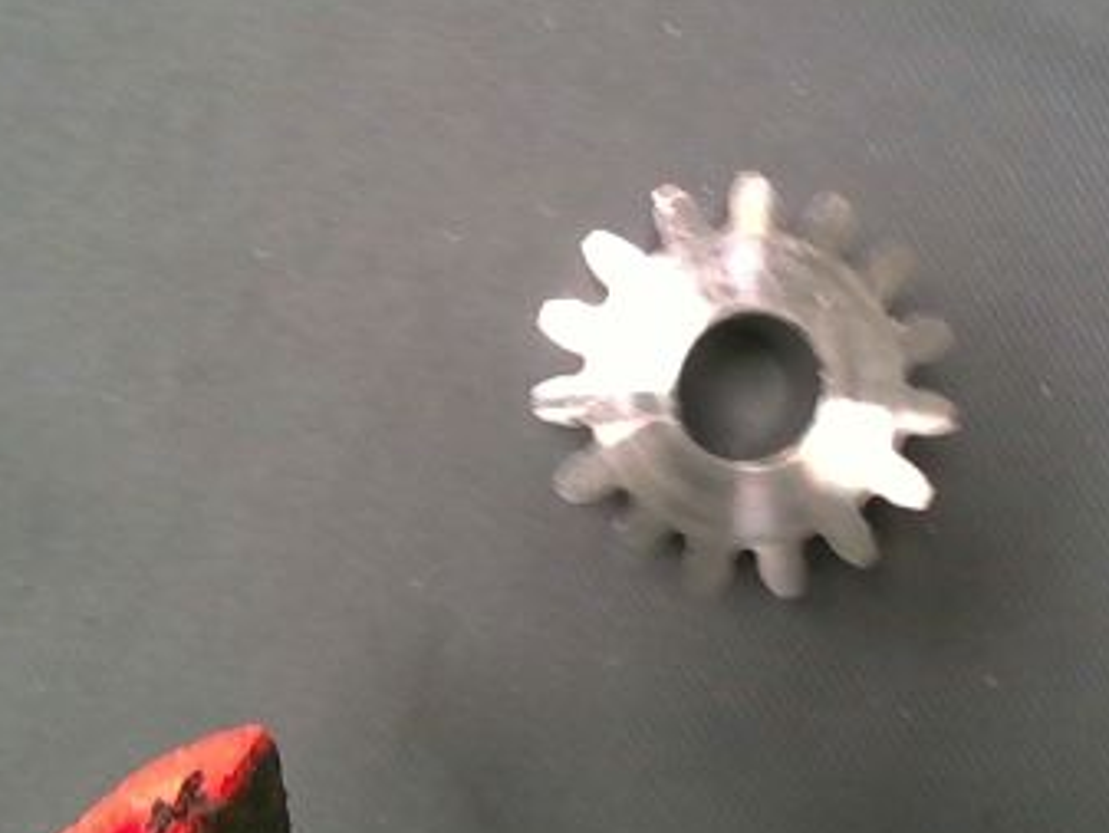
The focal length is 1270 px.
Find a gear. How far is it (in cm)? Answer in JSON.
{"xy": [755, 271], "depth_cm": 13.3}
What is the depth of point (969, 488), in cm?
15.6
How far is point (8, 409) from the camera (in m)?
0.138
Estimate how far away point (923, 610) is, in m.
0.155
